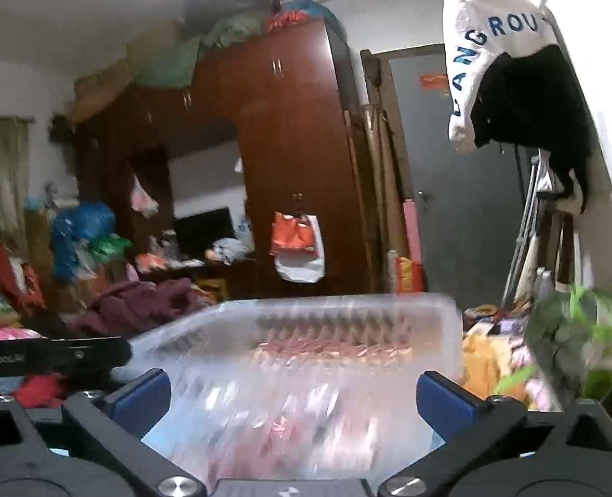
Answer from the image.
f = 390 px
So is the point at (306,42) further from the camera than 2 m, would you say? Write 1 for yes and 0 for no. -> 1
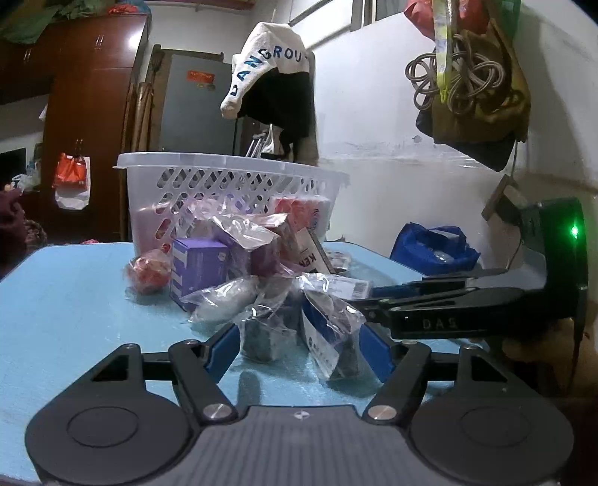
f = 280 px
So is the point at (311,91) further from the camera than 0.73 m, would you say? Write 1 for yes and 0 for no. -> 1
